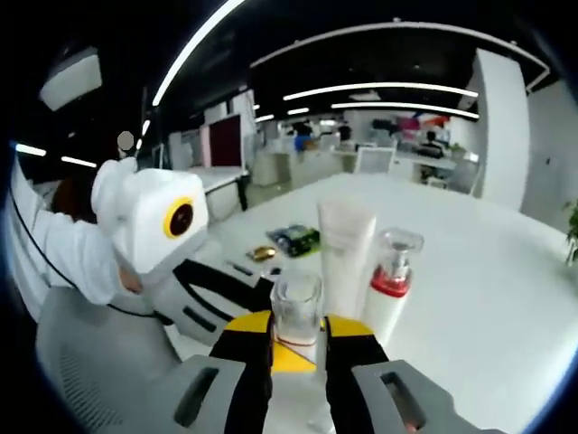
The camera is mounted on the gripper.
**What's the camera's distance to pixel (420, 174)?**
209.9 cm.

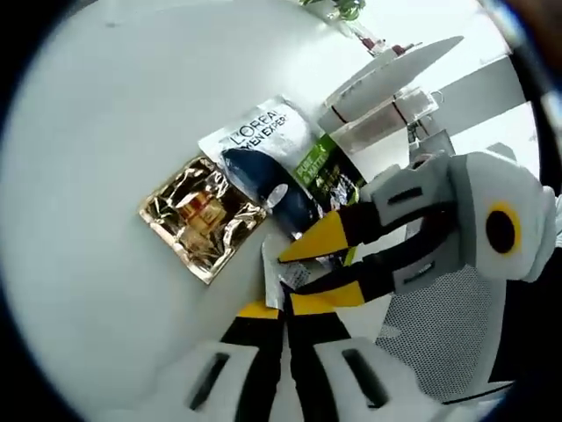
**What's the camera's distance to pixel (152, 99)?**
10.0 cm.

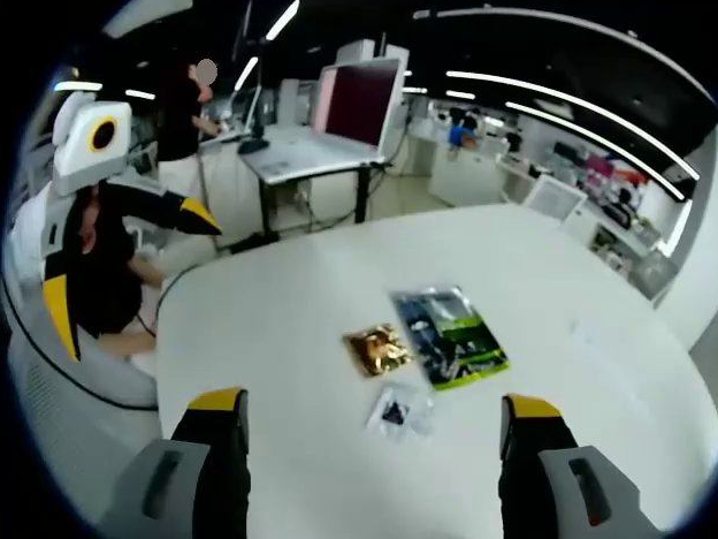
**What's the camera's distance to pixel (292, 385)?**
22.5 cm.

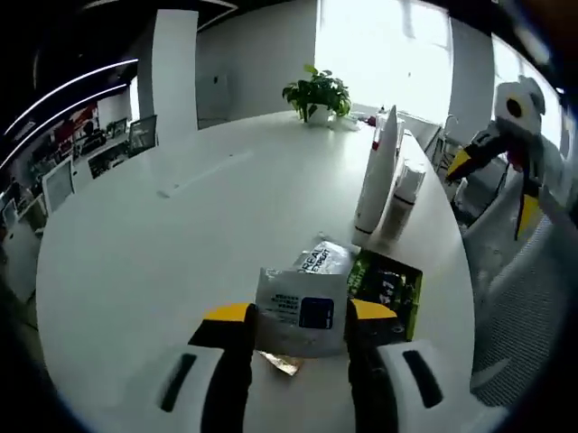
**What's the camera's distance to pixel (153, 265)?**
20.2 cm.

